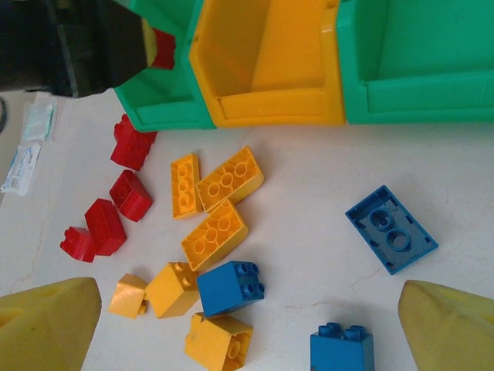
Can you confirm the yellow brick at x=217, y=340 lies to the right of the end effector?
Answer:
no
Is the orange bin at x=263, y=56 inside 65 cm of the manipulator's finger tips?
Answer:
yes
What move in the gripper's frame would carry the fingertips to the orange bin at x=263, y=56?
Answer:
1.4 cm right, 5.2 cm up, 26.1 cm forward
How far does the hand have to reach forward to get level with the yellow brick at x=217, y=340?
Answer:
about 8.0 cm
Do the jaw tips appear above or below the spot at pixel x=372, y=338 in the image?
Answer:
above
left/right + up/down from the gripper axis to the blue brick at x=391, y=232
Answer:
8.9 cm right, 3.9 cm down
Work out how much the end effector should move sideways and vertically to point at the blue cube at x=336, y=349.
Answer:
5.3 cm right, 9.6 cm down
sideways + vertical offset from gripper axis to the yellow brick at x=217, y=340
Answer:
2.3 cm left, 13.2 cm down
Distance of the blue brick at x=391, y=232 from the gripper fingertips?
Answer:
about 13.1 cm
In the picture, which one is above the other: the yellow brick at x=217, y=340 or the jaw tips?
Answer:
the jaw tips
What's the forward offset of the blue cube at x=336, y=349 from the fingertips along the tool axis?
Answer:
about 4.8 cm
